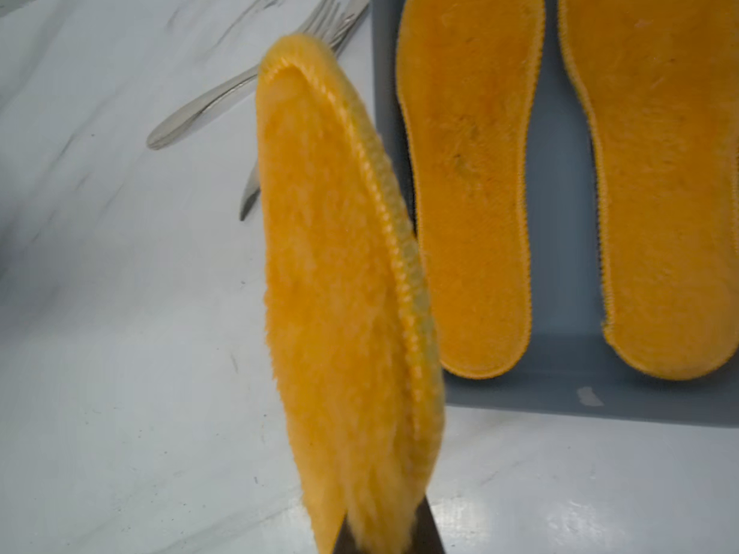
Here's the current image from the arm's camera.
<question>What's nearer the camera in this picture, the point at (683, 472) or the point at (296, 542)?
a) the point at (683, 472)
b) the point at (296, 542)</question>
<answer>a) the point at (683, 472)</answer>
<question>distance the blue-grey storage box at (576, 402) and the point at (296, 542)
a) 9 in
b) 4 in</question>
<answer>a) 9 in</answer>
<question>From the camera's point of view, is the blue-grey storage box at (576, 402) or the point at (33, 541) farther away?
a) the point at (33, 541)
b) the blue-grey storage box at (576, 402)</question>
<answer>a) the point at (33, 541)</answer>
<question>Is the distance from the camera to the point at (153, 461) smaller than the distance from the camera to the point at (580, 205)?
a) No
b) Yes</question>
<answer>a) No</answer>
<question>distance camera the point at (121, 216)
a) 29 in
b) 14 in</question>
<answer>b) 14 in</answer>
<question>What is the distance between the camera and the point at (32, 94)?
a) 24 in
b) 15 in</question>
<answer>b) 15 in</answer>
